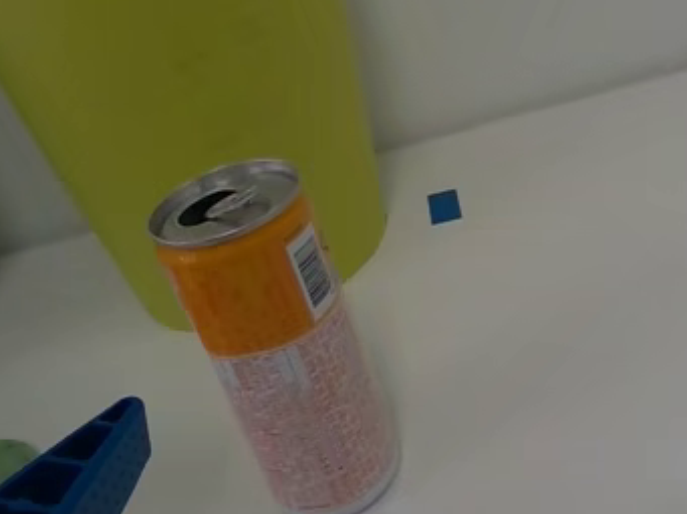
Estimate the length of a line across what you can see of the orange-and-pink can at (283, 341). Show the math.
Real size ≈ 4.7 cm
Opposite edges: (216, 368), (347, 316)
Size in the image = √((347 - 216)² + (368 - 316)²) = 141 px
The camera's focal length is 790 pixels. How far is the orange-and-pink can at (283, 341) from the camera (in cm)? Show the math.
Distance from the camera = focal length × real size / size in the image = 790 × 4.7 / 141 = 26.3 cm
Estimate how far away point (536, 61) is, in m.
0.579
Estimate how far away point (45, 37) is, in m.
0.339
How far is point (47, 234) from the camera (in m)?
0.585
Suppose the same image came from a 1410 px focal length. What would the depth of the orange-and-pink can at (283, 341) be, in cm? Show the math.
Distance from the camera = focal length × real size / size in the image = 1410 × 4.7 / 141 = 47.0 cm
